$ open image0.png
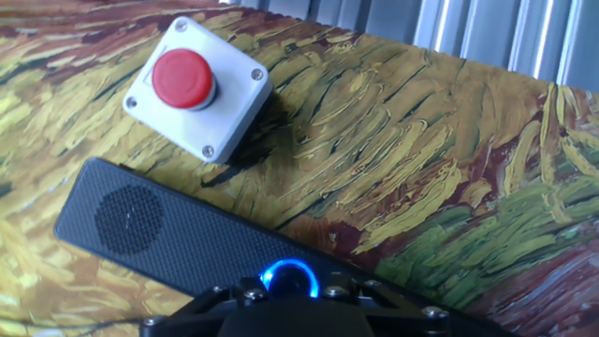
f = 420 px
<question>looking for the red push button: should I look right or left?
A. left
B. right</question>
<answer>A</answer>
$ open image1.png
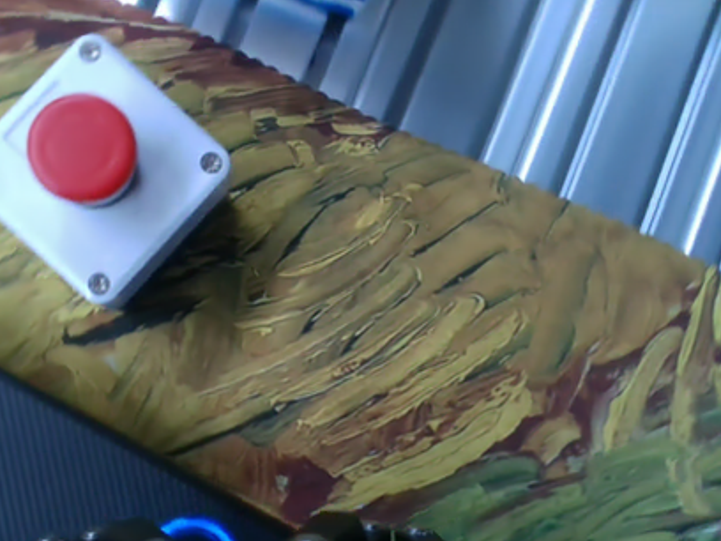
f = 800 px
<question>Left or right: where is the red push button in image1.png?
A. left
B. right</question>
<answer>A</answer>
